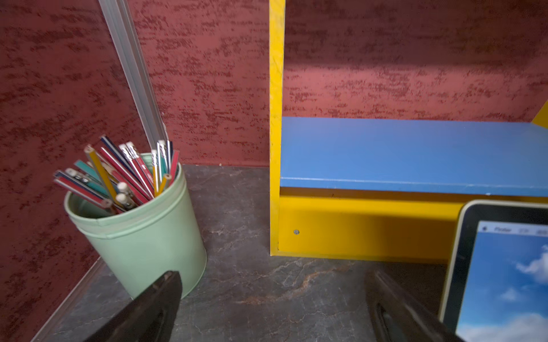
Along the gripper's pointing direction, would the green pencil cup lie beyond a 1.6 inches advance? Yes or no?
yes
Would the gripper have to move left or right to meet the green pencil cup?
left
